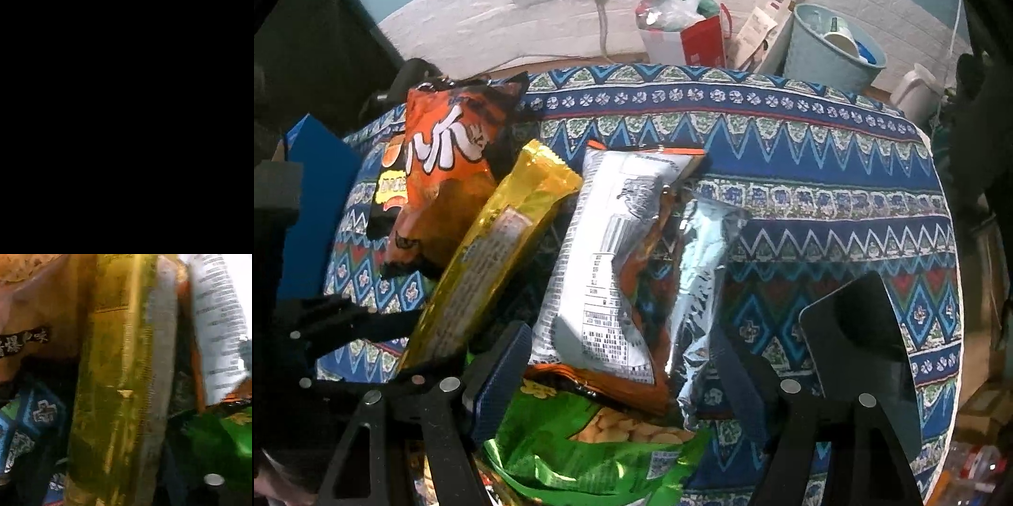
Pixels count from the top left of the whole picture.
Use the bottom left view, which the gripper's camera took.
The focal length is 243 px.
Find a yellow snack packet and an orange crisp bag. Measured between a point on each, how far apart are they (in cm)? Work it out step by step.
Yellow snack packet: pixel (119, 357), depth: about 9.6 cm
Orange crisp bag: pixel (5, 261), depth: about 7.8 cm
Gap in the image plane: about 5.5 cm
Depth gap = 9.6 - 7.8 = 1.8 cm
Straight-line distance = sqrt(gap in the image plane^2 + depth gap^2) = sqrt(5.5^2 + 1.8^2) = 5.8 cm
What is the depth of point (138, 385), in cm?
9.3
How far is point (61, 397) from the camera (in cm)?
13.8
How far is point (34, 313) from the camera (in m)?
0.086
